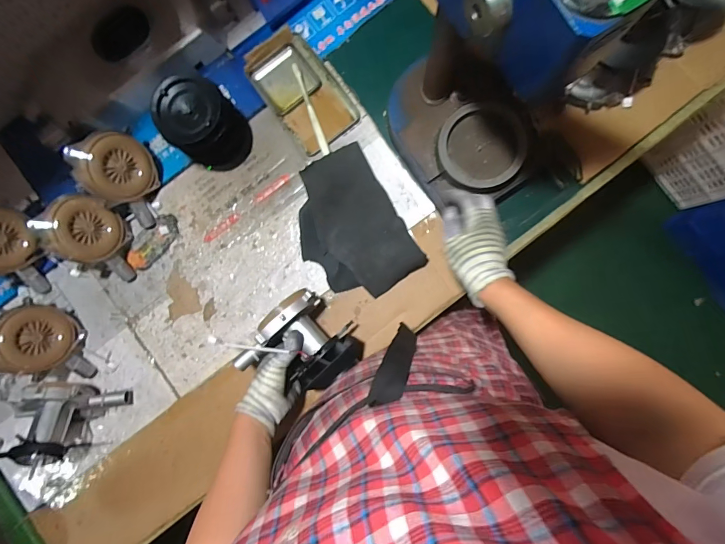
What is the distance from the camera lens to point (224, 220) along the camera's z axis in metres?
0.64

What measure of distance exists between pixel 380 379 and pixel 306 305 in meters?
0.21

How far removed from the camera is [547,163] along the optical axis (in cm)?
61.6

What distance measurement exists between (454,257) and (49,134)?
684 mm

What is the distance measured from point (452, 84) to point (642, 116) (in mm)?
325

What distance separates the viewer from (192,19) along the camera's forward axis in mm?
597

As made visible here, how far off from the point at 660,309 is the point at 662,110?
99.6 cm

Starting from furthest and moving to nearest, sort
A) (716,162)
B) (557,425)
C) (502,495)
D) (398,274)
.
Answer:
(716,162), (398,274), (557,425), (502,495)

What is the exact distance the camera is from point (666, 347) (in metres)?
1.33

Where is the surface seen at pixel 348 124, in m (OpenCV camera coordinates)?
(-0.024, -0.251, 0.632)

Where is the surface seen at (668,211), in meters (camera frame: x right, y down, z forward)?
(1.047, -0.205, 1.264)

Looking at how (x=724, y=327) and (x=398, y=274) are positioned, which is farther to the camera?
(x=724, y=327)

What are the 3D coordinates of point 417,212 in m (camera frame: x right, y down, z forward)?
(0.093, -0.100, 0.627)

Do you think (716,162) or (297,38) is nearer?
(297,38)

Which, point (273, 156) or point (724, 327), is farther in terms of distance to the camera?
point (724, 327)

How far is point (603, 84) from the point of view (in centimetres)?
58.7

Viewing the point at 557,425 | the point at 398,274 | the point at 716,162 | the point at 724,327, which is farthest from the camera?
the point at 724,327

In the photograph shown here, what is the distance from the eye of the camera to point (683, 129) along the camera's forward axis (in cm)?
107.7

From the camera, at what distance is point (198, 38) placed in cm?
61.6

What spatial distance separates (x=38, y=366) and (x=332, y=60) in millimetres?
687

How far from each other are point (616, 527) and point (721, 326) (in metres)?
1.63

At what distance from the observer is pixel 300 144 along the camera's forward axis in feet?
2.11

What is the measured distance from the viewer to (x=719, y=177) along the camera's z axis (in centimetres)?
106.9
